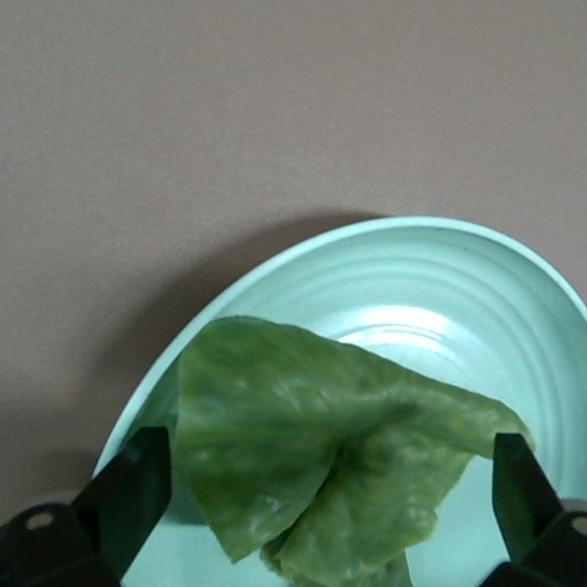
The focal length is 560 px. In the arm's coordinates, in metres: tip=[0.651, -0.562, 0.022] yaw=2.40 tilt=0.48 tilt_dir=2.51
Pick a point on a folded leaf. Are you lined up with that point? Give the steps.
Folded leaf: pixel (320, 452)
Spot straight below the gripper: (332, 459)
Gap right in the picture ≈ -0.008 m
Gap up in the picture ≈ 0.007 m
Picture right, in the arm's axes = (cos(yaw), sin(yaw)) = (cos(2.40), sin(2.40)) = (-0.737, 0.675)
Picture up, in the arm's axes = (-sin(yaw), cos(yaw)) = (-0.675, -0.737)
Move = gap right × picture right + gap up × picture up = -0.008 × (-0.737, 0.675) + 0.007 × (-0.675, -0.737) = (0.001, -0.011) m
Target = tip + move = (0.651, -0.562) + (0.001, -0.011) = (0.652, -0.573) m
Distance to move = √(0.001² + (-0.011)²) = 0.011 m
Lined up (within 0.02 m)? 0.011 < 0.02, so yes
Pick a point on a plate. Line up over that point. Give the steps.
Plate: pixel (550, 315)
Spot straight below the gripper: (332, 459)
Gap right in the picture ≈ 0.095 m
Gap up in the picture ≈ 0.033 m
Picture right, in the arm's axes = (cos(yaw), sin(yaw)) = (cos(2.40), sin(2.40)) = (-0.737, 0.675)
Picture up, in the arm's axes = (-sin(yaw), cos(yaw)) = (-0.675, -0.737)
Move = gap right × picture right + gap up × picture up = 0.095 × (-0.737, 0.675) + 0.033 × (-0.675, -0.737) = (-0.092, 0.040) m
Target = tip + move = (0.651, -0.562) + (-0.092, 0.040) = (0.559, -0.522) m
Distance to move = √((-0.092)² + 0.040²) = 0.100 m
Lined up to begin with (within 0.02 m)? 0.100 ≥ 0.02, so no
